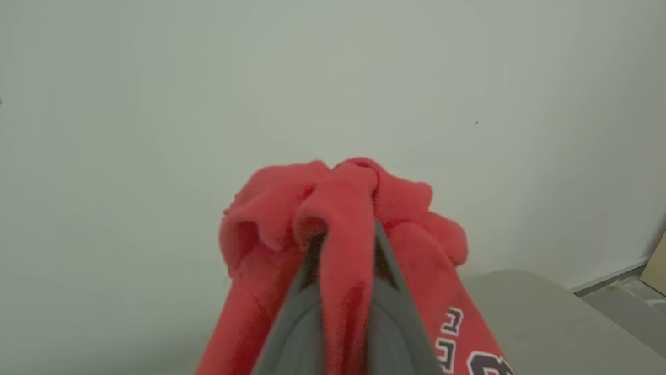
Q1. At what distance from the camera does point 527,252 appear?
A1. ~83.2 centimetres.

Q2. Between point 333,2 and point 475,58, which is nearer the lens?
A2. Point 333,2.

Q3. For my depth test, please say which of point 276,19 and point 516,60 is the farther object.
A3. Point 516,60.

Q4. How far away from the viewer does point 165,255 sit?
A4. ~48.1 centimetres.

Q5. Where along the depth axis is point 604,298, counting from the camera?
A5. ~114.1 centimetres.

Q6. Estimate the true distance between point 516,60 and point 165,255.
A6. ~56.0 centimetres.

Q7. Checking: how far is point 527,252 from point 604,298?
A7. ~52.9 centimetres.

